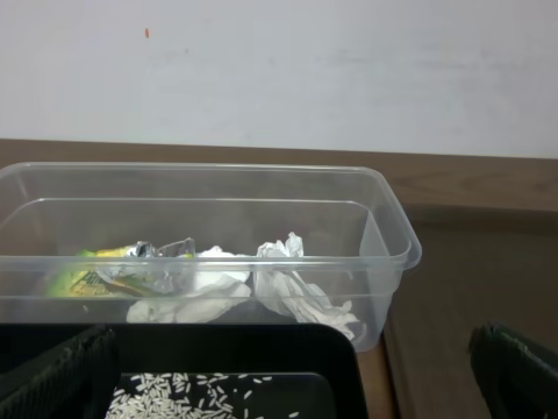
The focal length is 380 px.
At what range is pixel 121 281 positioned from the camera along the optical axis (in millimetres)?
251

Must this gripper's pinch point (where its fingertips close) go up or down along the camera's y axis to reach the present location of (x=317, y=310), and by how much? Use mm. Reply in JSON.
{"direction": "down", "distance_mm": 34}

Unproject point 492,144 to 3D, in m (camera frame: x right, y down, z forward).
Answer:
(0.348, -0.105, 0.600)

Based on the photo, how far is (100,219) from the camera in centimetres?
34.9

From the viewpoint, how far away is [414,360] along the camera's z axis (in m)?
0.28

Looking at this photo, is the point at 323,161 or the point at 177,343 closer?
the point at 177,343

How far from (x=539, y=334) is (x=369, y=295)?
16.9cm

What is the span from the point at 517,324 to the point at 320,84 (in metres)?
0.41

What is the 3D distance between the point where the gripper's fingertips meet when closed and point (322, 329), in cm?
16.3

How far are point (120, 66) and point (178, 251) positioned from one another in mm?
374

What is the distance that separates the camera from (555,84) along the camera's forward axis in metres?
0.55

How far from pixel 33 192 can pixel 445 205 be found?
1.440 feet

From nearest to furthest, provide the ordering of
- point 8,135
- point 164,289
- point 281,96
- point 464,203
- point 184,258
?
point 184,258
point 164,289
point 464,203
point 281,96
point 8,135

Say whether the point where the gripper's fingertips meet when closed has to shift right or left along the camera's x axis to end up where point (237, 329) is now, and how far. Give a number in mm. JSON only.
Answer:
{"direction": "left", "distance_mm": 30}

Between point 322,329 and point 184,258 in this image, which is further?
point 322,329

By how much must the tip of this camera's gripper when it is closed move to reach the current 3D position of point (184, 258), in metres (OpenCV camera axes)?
(-0.058, -0.005, 0.127)

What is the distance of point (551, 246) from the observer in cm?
40.5

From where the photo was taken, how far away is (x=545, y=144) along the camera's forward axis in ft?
1.96

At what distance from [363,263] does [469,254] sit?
0.22 m

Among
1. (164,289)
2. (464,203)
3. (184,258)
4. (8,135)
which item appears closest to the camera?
(184,258)

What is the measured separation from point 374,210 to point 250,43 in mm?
344

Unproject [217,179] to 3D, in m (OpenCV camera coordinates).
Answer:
(-0.053, -0.026, 0.334)

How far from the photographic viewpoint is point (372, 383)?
26.1cm

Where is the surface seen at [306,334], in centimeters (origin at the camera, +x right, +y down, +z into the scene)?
(1.8, 8.4, 25.4)

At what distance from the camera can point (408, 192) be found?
503 millimetres

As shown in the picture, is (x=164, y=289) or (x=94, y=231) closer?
(x=164, y=289)

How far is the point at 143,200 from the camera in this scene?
0.34 meters
